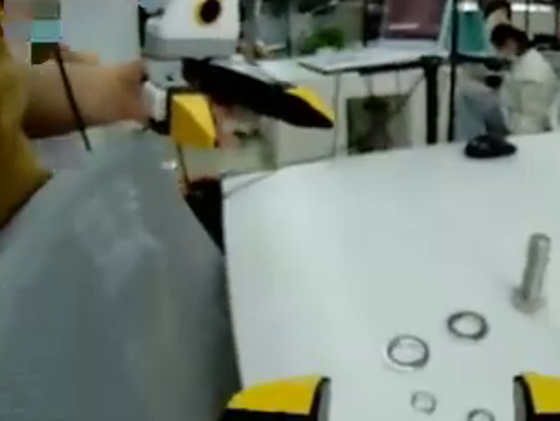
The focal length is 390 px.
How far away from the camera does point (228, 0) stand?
0.295 m

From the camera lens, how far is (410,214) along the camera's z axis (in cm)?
44.8

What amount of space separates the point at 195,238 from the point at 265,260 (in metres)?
0.087

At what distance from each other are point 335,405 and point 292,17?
13.893ft

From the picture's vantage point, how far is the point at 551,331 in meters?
0.240

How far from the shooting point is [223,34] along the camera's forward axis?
1.002 feet

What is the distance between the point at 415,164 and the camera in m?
0.588

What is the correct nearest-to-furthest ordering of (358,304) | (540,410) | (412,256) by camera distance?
1. (540,410)
2. (358,304)
3. (412,256)

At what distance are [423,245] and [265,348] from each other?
7.86 inches

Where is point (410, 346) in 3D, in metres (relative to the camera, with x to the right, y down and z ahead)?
(0.093, 0.103, 0.267)

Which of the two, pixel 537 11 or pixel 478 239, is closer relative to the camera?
pixel 478 239

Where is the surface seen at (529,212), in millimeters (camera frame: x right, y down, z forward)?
(303, 3, 408)

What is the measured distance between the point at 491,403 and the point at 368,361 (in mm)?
93

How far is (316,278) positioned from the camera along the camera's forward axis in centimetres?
36.5

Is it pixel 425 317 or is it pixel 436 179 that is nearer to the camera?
pixel 425 317

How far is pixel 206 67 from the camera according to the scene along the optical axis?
0.312 m

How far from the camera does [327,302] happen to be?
13.06 inches

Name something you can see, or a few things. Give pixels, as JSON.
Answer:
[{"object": "mesh chair", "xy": [65, 366]}]
